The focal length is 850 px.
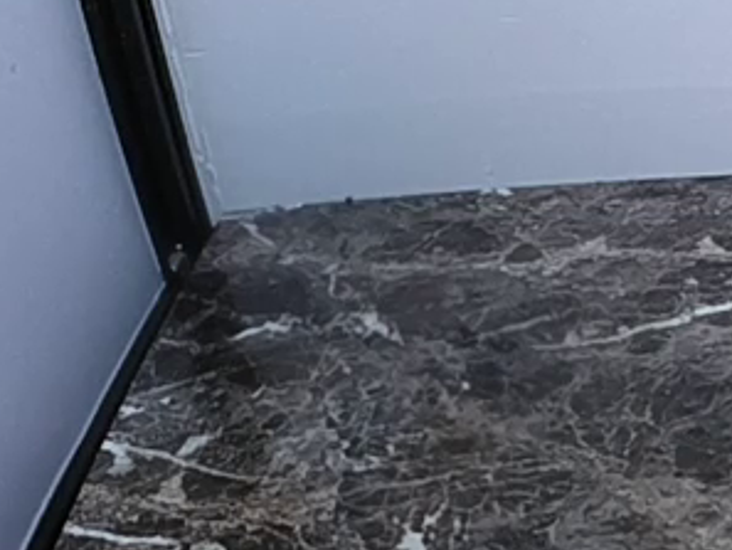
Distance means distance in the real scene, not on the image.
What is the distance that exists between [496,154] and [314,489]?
25.1cm

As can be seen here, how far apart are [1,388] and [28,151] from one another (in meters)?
0.11

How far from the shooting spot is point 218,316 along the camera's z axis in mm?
382

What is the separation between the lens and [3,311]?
13.58 inches

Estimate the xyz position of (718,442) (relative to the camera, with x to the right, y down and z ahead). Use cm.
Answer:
(11.7, 5.6, 26.2)

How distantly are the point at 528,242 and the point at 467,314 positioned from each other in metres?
0.06

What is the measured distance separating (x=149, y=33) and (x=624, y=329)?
30.0cm

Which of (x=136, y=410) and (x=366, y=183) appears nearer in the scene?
(x=136, y=410)

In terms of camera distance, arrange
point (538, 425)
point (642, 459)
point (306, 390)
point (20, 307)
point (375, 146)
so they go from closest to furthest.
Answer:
point (642, 459) < point (538, 425) < point (306, 390) < point (20, 307) < point (375, 146)

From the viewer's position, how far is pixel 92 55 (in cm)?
43.8

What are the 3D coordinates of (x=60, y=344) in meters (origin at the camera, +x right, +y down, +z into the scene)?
(-0.144, 0.031, 0.380)

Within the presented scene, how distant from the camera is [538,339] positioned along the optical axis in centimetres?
32.8

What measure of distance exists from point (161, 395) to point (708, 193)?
0.28 meters

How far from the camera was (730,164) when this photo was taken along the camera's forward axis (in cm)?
44.6

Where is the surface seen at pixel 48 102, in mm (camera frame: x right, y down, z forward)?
(-157, -85, 393)

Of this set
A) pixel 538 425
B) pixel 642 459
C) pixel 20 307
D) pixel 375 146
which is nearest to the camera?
pixel 642 459

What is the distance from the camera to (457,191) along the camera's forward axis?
48.3 centimetres

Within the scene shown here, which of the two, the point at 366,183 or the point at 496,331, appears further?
the point at 366,183

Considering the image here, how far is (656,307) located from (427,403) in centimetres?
10.5

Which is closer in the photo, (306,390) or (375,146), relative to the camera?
(306,390)

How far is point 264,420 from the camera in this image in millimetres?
315

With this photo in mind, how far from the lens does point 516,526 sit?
251 millimetres

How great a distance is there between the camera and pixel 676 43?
41.7cm
